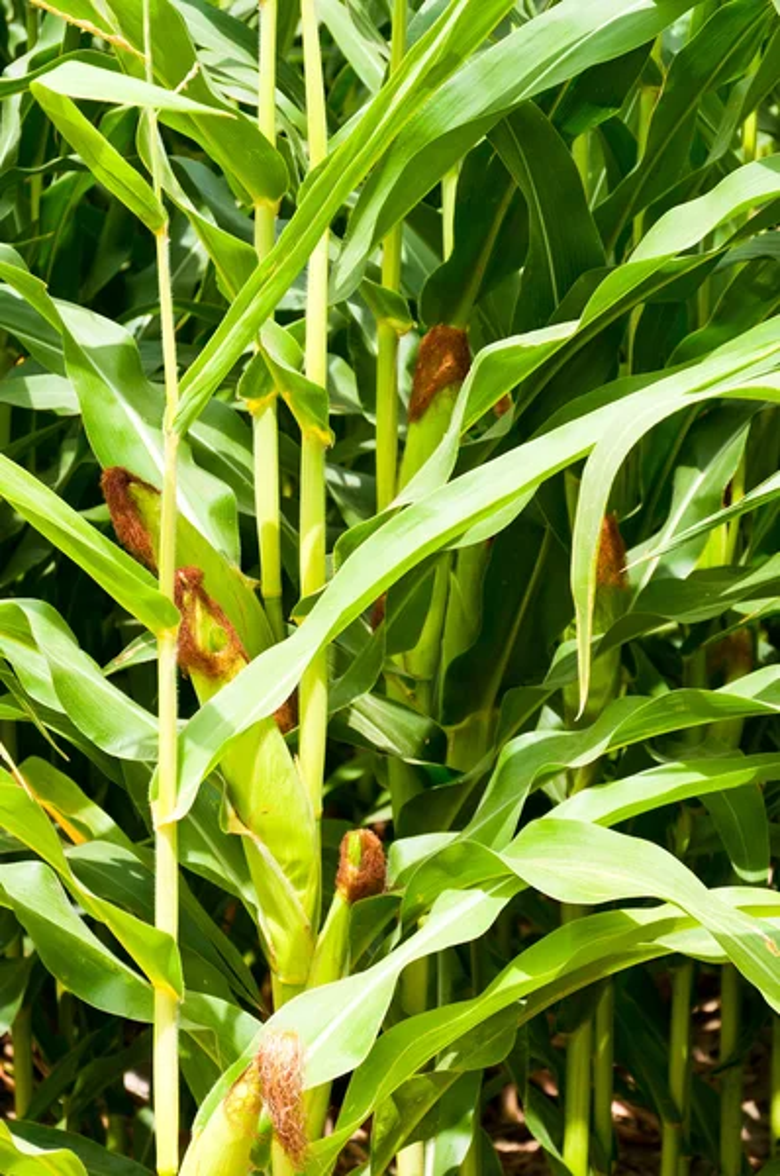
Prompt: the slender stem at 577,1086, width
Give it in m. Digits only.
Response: 0.02

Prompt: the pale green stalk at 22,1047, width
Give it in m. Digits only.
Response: 0.02

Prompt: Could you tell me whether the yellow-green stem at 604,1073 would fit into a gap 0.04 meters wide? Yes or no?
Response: Yes.

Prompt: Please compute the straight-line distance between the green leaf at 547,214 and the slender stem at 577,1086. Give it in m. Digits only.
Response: 0.78

